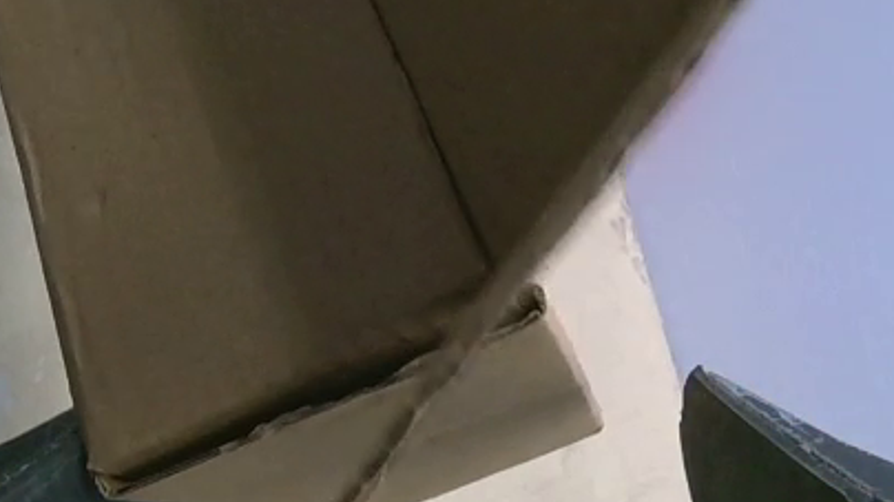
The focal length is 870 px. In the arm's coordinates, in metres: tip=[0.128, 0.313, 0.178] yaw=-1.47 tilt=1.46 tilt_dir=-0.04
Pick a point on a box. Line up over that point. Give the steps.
Box: pixel (341, 5)
Spot straight below the gripper: (423, 387)
Offset right in the picture ≈ -0.054 m
Offset up in the picture ≈ 0.029 m
Picture right, in the arm's axes = (cos(yaw), sin(yaw)) = (cos(-1.47), sin(-1.47)) = (0.101, -0.995)
Picture up, in the arm's axes = (-sin(yaw), cos(yaw)) = (0.995, 0.101)
Move = offset right × picture right + offset up × picture up = -0.054 × (0.101, -0.995) + 0.029 × (0.995, 0.101) = (0.023, 0.057) m
Target = tip + move = (0.128, 0.313) + (0.023, 0.057) = (0.151, 0.370) m
Distance to move = √(0.023² + 0.057²) = 0.061 m
Already lined up (within 0.02 m)? 0.061 ≥ 0.02, so no
